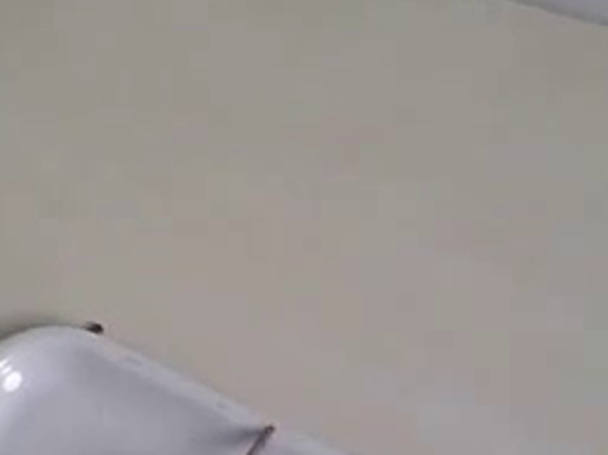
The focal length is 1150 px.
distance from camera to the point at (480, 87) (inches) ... 17
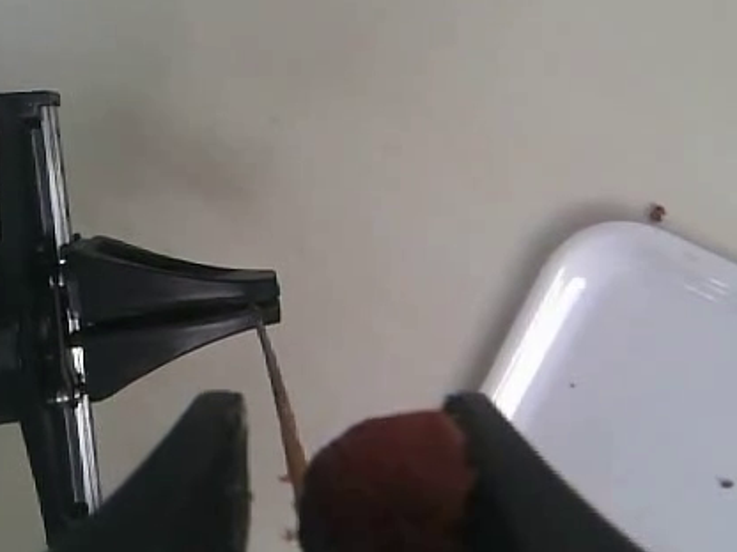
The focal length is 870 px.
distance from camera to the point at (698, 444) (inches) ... 11
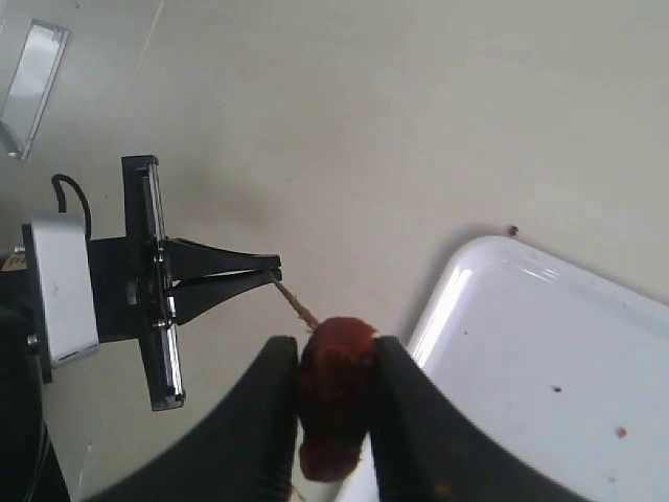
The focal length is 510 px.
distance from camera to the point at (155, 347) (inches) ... 11
